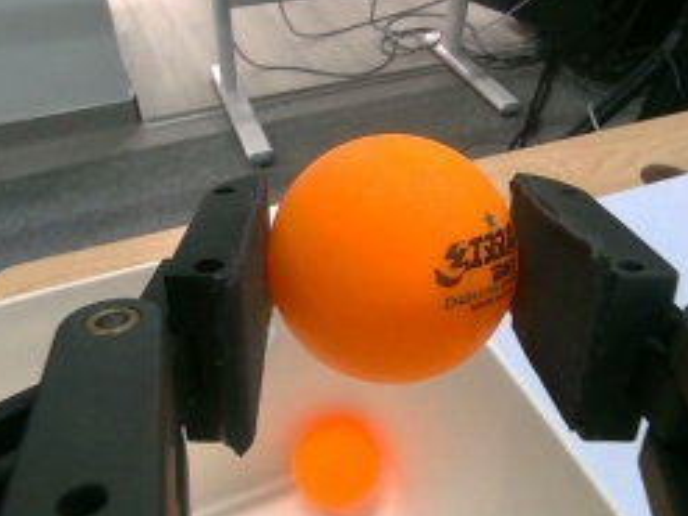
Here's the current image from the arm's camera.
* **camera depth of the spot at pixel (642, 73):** 60.6in
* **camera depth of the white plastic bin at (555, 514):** 6.5in
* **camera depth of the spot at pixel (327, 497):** 10.9in
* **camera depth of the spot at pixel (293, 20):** 89.4in
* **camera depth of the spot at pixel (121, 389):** 2.5in
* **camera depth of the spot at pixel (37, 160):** 62.8in
